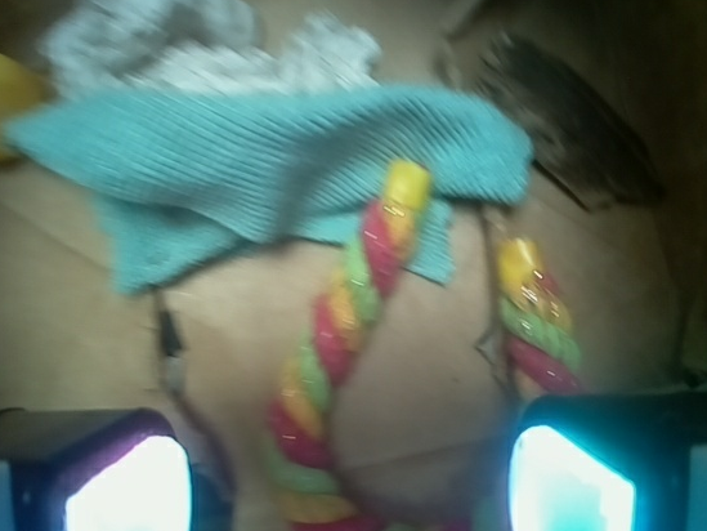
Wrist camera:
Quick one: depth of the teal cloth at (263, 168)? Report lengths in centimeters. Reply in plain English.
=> 9.7 centimetres.
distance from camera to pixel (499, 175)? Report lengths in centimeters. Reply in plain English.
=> I'd estimate 12.0 centimetres.
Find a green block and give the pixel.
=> I can't see the green block here.
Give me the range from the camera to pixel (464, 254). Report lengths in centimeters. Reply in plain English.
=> I'd estimate 13.3 centimetres.
